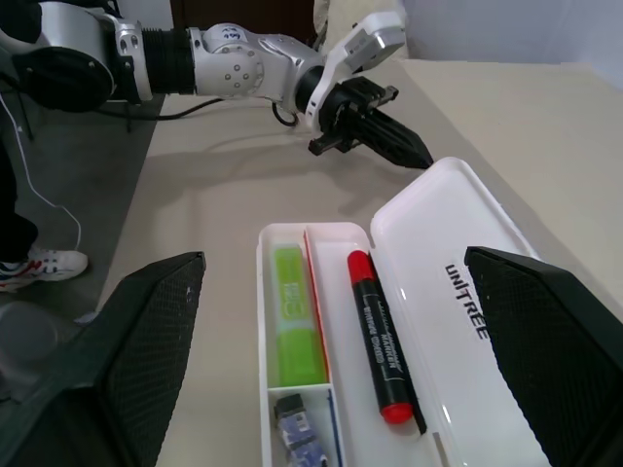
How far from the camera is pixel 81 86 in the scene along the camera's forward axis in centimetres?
29.6

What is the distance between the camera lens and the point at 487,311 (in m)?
0.093

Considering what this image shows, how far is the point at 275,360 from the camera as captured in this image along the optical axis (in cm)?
24.8

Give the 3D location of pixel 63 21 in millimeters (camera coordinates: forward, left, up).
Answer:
(281, 178, 155)

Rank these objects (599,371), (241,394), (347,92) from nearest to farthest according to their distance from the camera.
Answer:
(599,371) < (241,394) < (347,92)

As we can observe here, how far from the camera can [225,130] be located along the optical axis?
1.542 feet

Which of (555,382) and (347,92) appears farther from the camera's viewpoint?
(347,92)

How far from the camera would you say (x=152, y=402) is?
68 mm

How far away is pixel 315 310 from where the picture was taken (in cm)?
27.1

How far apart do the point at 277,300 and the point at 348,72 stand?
0.681 feet

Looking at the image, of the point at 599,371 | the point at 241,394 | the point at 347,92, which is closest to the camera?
the point at 599,371

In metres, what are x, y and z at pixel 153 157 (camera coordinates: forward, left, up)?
(0.420, 0.167, 0.082)

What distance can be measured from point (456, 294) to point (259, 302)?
5.37 inches

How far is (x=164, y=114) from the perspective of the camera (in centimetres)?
49.3

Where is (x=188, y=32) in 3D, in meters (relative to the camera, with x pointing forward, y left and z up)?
(0.336, 0.103, 0.175)

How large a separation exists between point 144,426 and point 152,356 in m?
0.012

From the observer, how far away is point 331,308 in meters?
0.286

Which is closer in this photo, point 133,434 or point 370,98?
point 133,434

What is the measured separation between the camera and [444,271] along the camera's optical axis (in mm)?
256

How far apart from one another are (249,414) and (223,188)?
226mm

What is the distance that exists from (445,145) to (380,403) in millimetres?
379

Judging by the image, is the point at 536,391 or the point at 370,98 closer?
the point at 536,391

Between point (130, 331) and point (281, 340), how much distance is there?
199 mm
